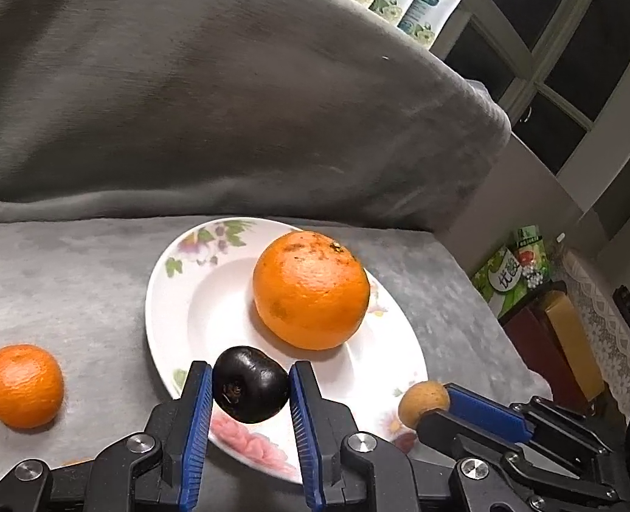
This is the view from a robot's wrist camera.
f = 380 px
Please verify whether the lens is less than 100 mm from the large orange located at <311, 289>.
No.
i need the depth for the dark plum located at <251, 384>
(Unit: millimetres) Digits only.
109
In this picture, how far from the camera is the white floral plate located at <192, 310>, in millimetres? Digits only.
192
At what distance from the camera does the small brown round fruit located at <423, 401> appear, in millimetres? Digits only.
166
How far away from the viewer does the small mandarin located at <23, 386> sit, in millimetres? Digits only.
103
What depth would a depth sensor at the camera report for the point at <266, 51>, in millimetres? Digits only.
207
